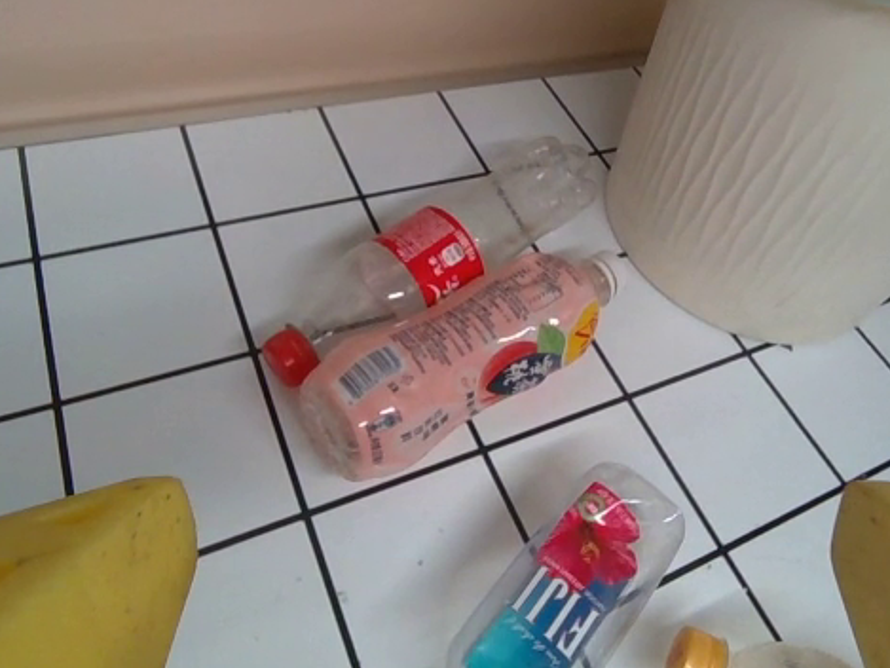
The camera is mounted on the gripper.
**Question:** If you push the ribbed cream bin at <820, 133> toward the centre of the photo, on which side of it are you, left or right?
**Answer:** right

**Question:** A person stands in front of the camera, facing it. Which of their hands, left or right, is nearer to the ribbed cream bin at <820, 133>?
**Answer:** left

